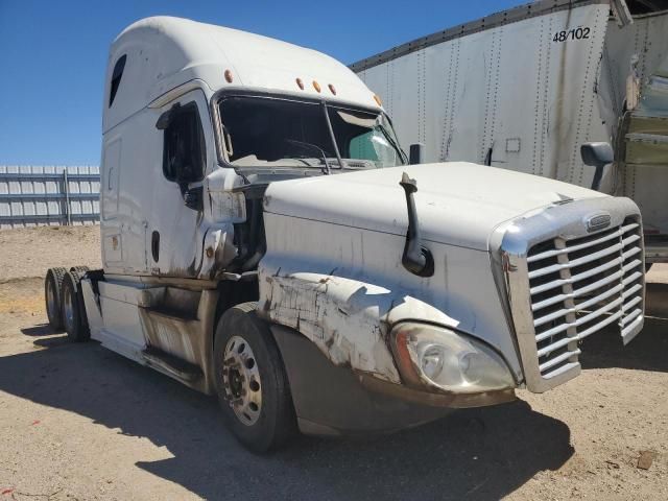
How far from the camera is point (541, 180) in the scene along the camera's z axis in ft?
13.4

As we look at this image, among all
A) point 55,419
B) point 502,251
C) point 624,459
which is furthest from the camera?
point 55,419

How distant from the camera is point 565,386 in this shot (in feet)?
15.9

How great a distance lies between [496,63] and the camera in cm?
720

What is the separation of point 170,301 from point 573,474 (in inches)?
135

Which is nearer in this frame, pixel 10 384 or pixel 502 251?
pixel 502 251

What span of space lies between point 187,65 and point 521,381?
370cm

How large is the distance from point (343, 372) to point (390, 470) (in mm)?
796

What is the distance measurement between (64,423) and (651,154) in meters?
6.37

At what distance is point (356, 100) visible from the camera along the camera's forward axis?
538cm

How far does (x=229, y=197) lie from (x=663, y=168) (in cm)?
497

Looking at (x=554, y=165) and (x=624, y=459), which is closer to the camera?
(x=624, y=459)

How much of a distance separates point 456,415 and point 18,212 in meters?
16.4

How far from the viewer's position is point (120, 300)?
5.96 meters

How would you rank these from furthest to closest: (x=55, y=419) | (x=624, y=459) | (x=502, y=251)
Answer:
1. (x=55, y=419)
2. (x=624, y=459)
3. (x=502, y=251)

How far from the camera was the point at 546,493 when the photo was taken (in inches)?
125

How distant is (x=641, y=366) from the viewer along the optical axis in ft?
17.8

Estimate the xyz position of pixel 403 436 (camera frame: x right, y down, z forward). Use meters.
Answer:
(0.48, 1.29, 3.96)

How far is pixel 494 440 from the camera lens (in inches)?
151

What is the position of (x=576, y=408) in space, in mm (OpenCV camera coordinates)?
(1862, 1213, 4387)

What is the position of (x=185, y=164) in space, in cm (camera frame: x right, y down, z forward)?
(-122, -71, 471)

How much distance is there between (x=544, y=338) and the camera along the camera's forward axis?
9.46 ft

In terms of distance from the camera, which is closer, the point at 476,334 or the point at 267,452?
the point at 476,334
